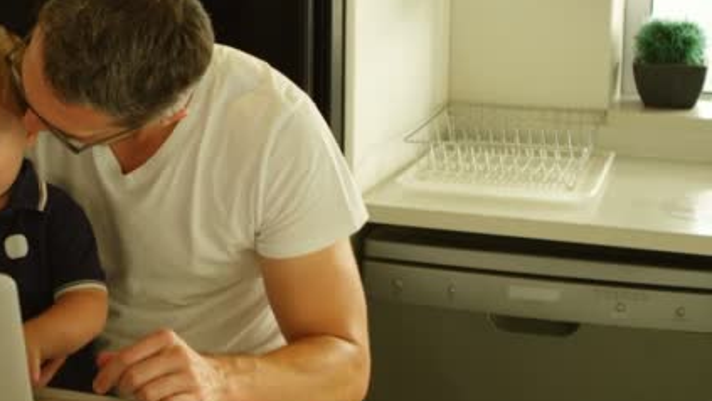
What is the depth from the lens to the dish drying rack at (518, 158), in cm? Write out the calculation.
Edges: (408, 141), (615, 153)
Physical size across the line of sight ≈ 37.5 cm
Size in the image = √((615 − 408)² + (153 − 141)²) = 207 px
Focal length ≈ 1320 px
Distance from the camera = focal length × physical size / size in the image = 1320 × 37.5 / 207 = 239.1 cm
